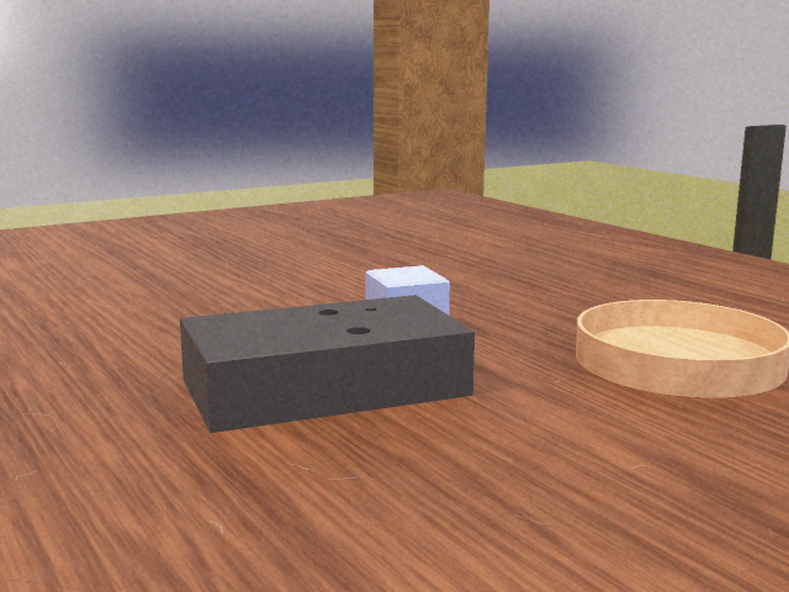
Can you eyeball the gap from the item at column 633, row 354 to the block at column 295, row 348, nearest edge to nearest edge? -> approximately 2 inches
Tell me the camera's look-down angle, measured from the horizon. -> approximately 15 degrees
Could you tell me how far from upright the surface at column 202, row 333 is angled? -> approximately 90 degrees
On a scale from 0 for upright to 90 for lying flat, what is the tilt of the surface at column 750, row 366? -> approximately 0 degrees
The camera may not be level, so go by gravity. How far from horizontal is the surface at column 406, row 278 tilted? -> approximately 2 degrees
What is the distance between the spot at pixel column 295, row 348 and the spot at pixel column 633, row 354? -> approximately 4 inches
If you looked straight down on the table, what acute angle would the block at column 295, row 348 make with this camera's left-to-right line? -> approximately 22 degrees
